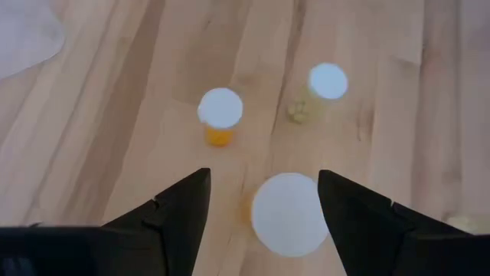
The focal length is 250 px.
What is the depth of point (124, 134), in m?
0.20
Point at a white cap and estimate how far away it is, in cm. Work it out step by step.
Pixel: (220, 110)
Edge pixels: (197, 108), (242, 108)
Size in the image = 242 − 197 = 45 px
Physical size ≈ 2.9 cm
Depth = focal length × physical size ÷ size in the image = 250 × 2.9 ÷ 45 = 16.1 cm
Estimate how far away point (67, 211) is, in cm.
18.6
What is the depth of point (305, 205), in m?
0.14
